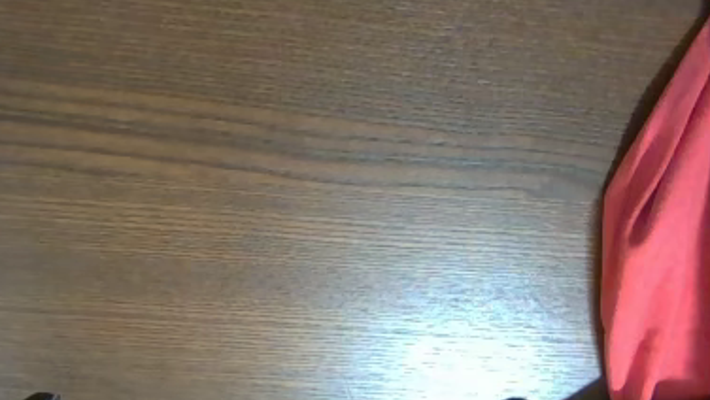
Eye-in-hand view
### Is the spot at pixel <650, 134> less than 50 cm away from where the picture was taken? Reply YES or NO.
YES

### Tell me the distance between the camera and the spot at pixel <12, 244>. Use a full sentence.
In camera coordinates, the spot at pixel <12, 244> has a depth of 25.4 cm.

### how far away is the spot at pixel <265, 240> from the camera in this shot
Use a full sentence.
From the viewpoint of this photo, the spot at pixel <265, 240> is 27.6 cm away.

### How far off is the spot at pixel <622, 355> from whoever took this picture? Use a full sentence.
Measured from the camera, the spot at pixel <622, 355> is 31.7 cm away.

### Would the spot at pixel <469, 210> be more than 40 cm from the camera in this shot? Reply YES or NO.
NO

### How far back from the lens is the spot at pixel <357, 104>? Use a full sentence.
Relative to the camera, the spot at pixel <357, 104> sits at a depth of 26.6 cm.

